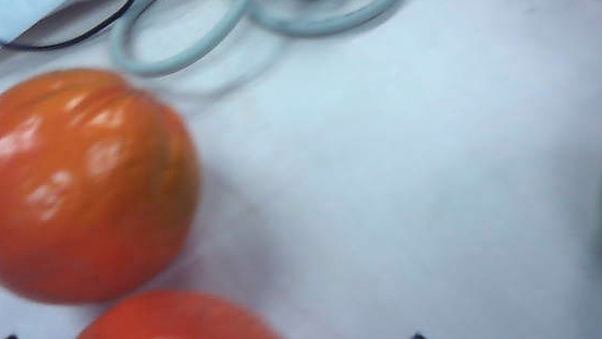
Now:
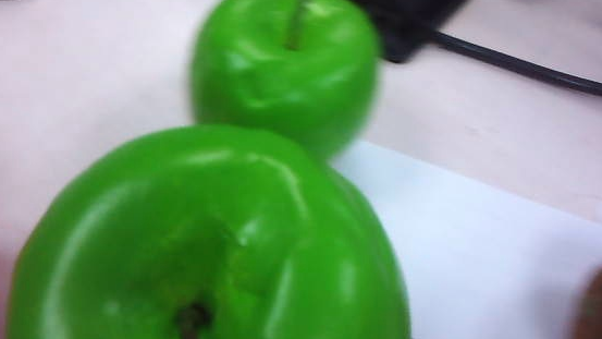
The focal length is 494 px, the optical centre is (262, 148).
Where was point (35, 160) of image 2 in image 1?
[357, 242]
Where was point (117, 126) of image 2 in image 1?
[461, 210]
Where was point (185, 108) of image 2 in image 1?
[561, 195]
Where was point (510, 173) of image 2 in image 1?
out of view
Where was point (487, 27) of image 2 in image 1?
out of view
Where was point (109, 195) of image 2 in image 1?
out of view
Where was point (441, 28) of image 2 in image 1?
out of view
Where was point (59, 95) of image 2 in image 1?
[382, 158]
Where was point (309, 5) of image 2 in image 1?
out of view
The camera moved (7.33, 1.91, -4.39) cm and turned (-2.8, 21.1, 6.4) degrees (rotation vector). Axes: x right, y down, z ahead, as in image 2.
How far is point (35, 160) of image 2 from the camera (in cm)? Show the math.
Same point in image 1: (357, 242)
Lens distortion: small
Without the rotation = (357, 242) rotated by (2.8, -21.1, -6.4) degrees = (182, 216)
Parallax in x = 182 − 35 = 147 px
Pixels from centre = 182 − 262 = -80 px
Depth = (focal length × move right − pixels from centre × move ahead) / parallax = (494 × 7.33 − (-80) × (-4.39)) / 147 = (3621.02 − 351.2) / 147 = 3269.82 / 147 = 22.2 cm
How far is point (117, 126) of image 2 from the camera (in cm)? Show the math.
Same point in image 1: (461, 210)
Lens distortion: small
Without the rotation = (461, 210) rotated by (2.8, -21.1, -6.4) degrees = (273, 171)
Parallax in x = 273 − 117 = 156 px
Pixels from centre = 273 − 262 = 11 px
Depth = (focal length × move right − pixels from centre × move ahead) / parallax = (494 × 7.33 − 11 × (-4.39)) / 156 = (3621.02 − (-48.29)) / 156 = 3669.31 / 156 = 23.5 cm
